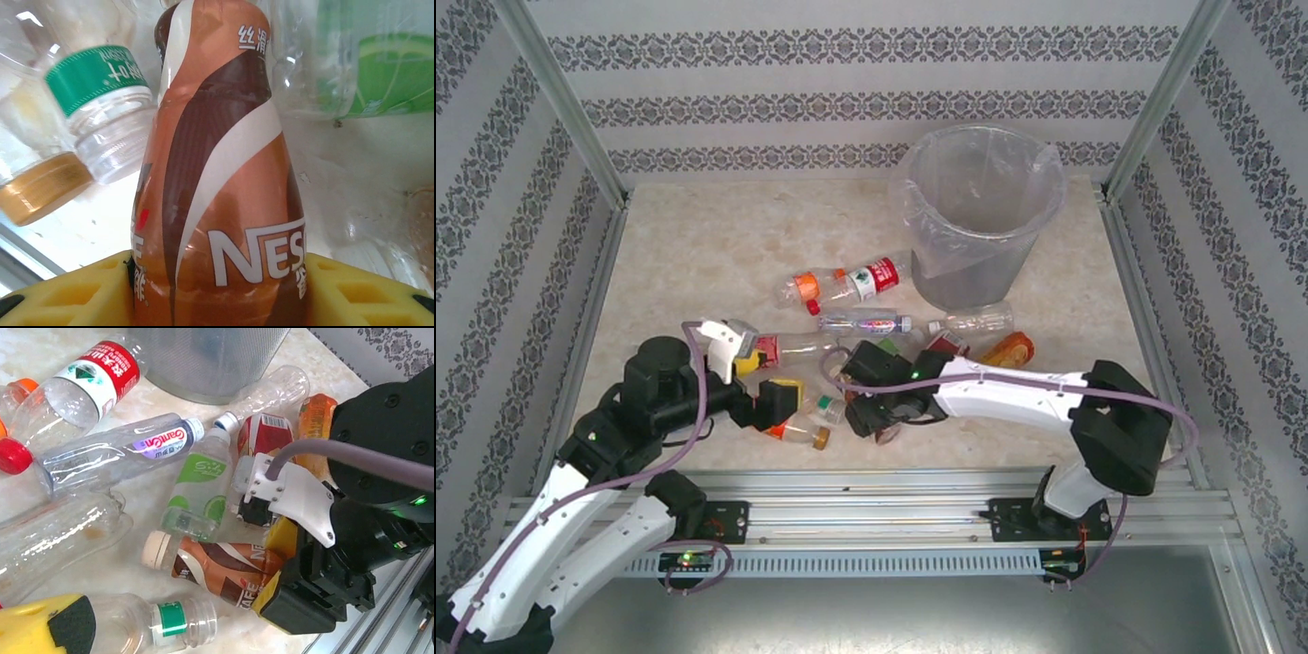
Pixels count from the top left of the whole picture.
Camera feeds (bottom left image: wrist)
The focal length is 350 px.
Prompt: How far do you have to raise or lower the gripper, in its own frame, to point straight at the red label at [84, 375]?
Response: 0.8 in up

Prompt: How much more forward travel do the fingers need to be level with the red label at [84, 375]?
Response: 12.1 in

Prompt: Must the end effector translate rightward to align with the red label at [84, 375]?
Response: no

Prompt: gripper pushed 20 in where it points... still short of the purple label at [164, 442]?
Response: no

